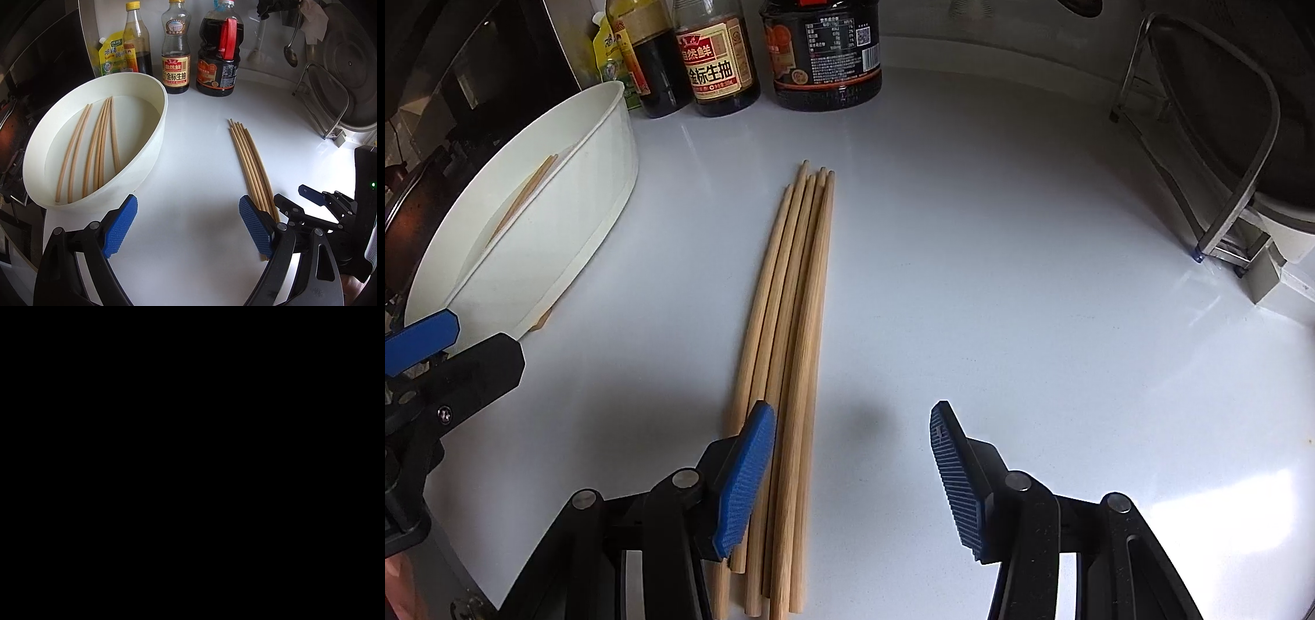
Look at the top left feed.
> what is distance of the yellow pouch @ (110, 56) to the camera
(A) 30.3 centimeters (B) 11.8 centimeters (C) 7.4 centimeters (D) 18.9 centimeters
A
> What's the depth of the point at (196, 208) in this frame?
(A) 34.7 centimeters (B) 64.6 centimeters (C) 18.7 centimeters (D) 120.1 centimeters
C
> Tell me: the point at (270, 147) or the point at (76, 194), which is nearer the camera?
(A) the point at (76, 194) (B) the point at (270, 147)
A
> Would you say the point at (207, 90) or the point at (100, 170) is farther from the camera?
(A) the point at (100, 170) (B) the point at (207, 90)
B
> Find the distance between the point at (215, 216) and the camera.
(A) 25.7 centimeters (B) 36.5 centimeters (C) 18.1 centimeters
C
